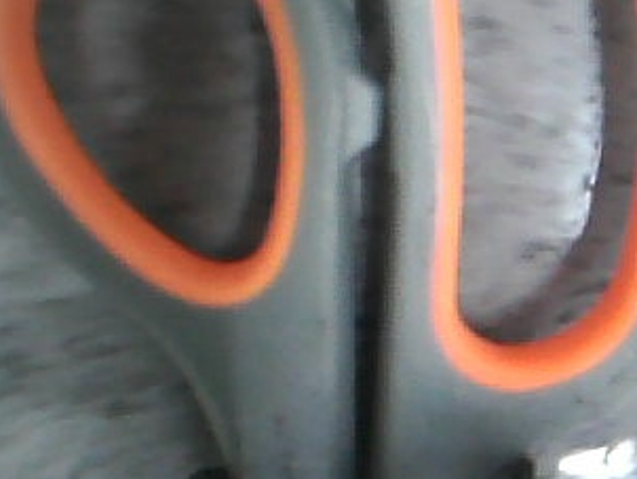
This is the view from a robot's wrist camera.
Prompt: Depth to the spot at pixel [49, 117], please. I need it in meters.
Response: 0.113 meters

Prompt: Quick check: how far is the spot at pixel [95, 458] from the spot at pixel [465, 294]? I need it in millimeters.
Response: 51 millimeters

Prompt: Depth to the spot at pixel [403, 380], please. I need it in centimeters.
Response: 10.7 centimeters

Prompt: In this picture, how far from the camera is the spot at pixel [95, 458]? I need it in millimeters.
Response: 132 millimeters

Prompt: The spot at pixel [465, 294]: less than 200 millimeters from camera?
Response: Yes

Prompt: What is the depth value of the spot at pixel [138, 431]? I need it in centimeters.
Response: 13.1 centimeters

